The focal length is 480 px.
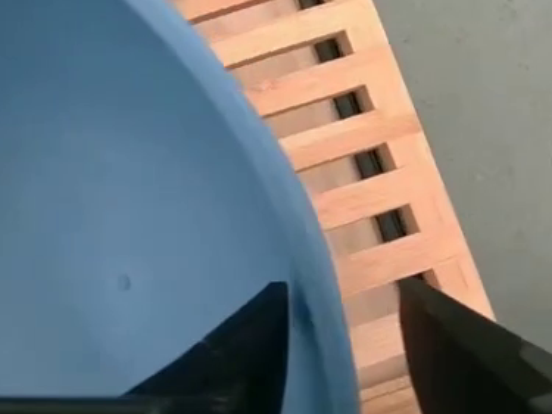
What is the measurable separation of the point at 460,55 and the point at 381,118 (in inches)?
47.59

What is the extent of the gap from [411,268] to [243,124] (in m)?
0.119

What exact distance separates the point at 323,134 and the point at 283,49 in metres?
0.042

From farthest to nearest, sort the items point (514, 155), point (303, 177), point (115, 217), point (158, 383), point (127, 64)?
point (514, 155)
point (303, 177)
point (115, 217)
point (127, 64)
point (158, 383)

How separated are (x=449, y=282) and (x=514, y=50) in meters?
1.291

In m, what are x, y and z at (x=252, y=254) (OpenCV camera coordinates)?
(-0.006, 0.012, 0.116)

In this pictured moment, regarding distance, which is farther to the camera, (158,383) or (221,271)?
(221,271)

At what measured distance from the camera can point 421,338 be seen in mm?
89

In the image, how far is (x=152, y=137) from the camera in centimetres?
12.0

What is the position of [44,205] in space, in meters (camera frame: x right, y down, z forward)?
(-0.067, 0.000, 0.140)

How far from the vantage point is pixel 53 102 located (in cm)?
12.7

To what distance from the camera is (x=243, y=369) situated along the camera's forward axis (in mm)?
64

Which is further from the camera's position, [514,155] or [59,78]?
[514,155]

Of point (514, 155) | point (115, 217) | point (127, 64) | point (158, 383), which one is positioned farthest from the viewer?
point (514, 155)

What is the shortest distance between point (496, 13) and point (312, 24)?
1.297 m

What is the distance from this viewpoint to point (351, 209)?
189 millimetres

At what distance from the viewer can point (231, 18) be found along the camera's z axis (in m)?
0.215

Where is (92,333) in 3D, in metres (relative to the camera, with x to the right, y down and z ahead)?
(-0.055, 0.038, 0.142)

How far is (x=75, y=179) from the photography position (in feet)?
0.444

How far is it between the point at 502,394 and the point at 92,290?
117 mm

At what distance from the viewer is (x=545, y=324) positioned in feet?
3.552

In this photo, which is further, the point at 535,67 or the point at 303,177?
the point at 535,67

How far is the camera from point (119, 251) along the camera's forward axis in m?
0.137
